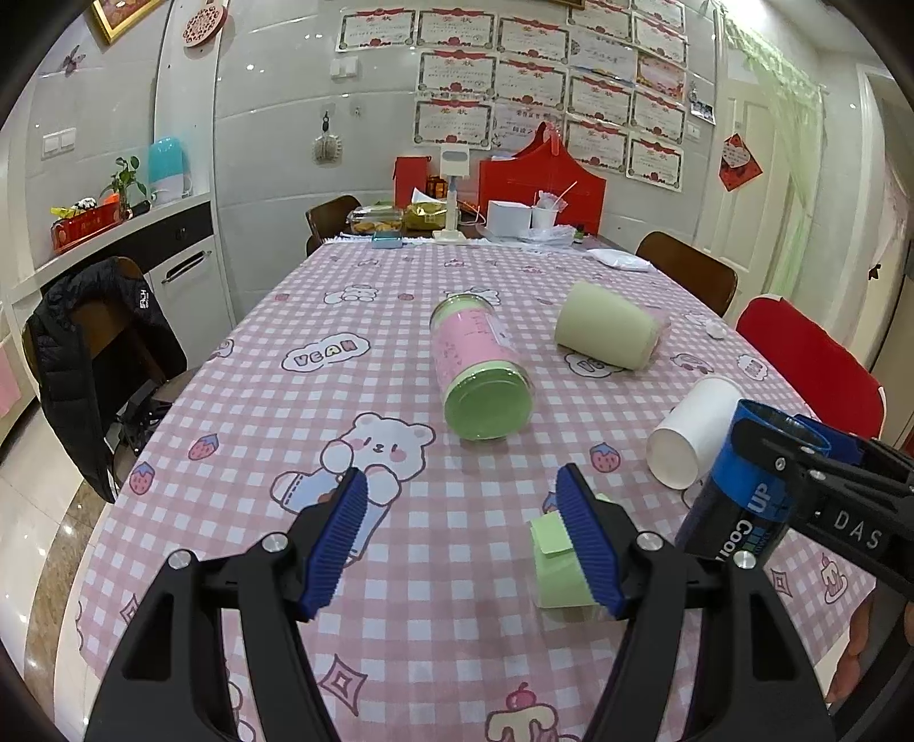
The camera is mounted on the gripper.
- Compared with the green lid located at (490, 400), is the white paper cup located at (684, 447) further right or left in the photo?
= right
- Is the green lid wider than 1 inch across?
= yes
